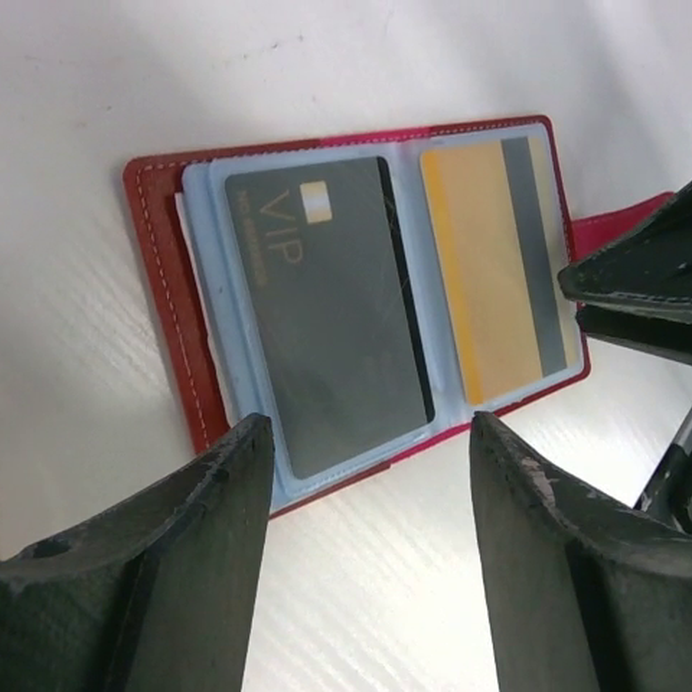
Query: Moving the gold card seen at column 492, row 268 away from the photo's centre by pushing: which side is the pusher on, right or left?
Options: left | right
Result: left
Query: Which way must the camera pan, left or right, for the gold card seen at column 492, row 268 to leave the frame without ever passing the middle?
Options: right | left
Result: left
